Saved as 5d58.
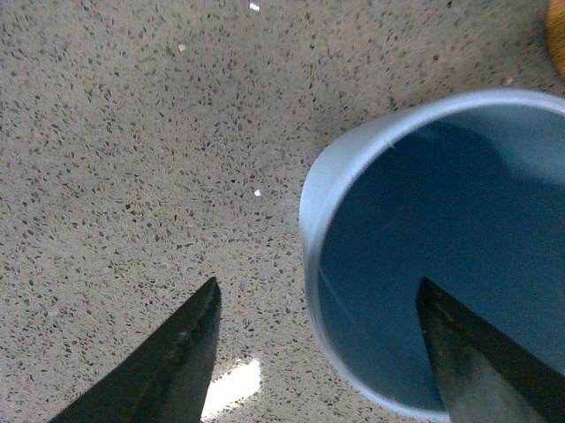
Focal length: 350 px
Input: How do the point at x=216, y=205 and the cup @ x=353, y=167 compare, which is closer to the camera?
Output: The cup @ x=353, y=167 is the nearer one.
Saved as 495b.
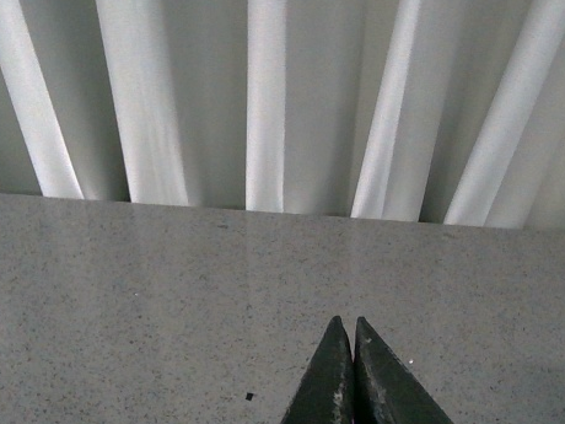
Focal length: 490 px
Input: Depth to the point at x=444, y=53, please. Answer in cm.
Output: About 49.6 centimeters from the camera.
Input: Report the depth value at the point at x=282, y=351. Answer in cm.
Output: 43.4 centimeters from the camera.
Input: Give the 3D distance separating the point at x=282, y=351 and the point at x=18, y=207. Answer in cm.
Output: Best guess: 41.0 centimeters.
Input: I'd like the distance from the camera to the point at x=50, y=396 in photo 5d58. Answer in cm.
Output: Approximately 18.9 centimeters.
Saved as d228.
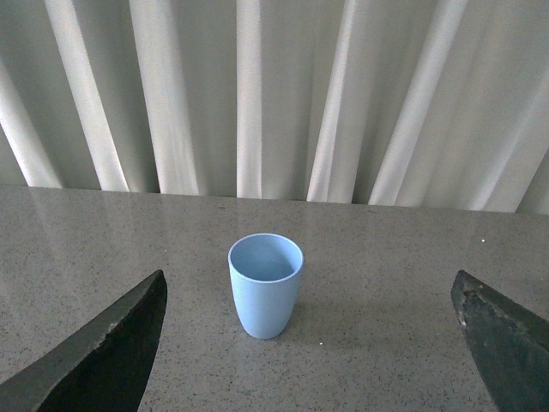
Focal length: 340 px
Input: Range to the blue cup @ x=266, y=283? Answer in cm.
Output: Somewhere near 32.7 centimeters.
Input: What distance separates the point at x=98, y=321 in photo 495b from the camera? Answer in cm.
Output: The camera is 46.1 centimeters from the point at x=98, y=321 in photo 495b.
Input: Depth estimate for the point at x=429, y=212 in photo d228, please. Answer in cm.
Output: Somewhere near 65.0 centimeters.
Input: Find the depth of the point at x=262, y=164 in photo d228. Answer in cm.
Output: It's about 61.7 centimeters away.
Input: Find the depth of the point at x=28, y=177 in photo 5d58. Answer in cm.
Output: The camera is 17.2 centimeters from the point at x=28, y=177 in photo 5d58.
